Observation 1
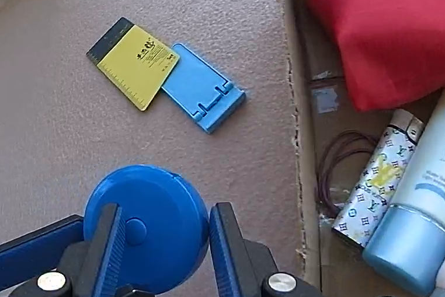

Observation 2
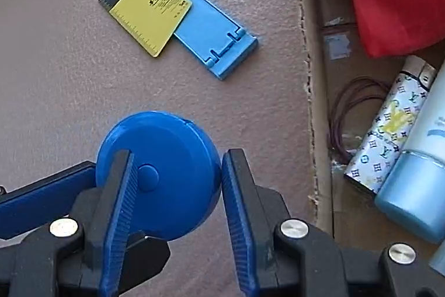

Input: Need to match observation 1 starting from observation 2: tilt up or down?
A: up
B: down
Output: A
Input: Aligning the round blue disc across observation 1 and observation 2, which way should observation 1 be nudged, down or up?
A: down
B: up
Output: B
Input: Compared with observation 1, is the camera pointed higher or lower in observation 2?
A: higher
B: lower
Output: B
